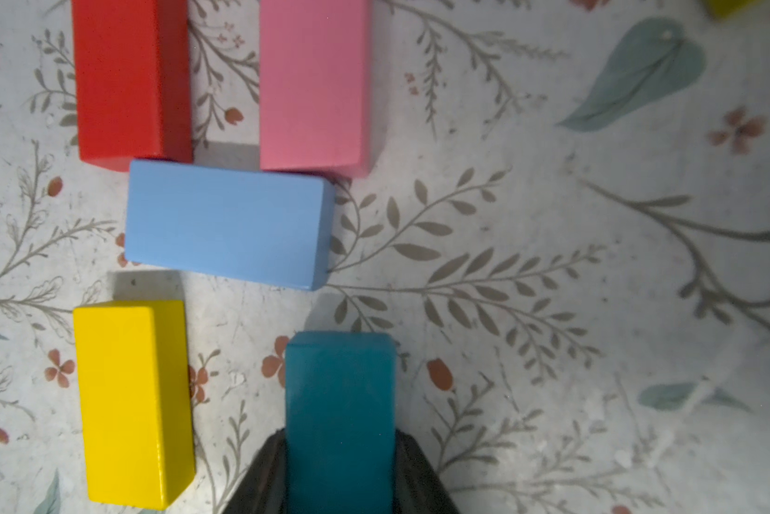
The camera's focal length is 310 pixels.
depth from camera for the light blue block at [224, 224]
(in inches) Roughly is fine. about 3in
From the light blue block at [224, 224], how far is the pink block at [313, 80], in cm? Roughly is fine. about 4cm
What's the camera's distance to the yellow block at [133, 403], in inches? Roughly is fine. about 4in
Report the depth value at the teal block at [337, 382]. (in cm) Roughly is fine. about 8cm
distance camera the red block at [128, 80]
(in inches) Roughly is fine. about 4in
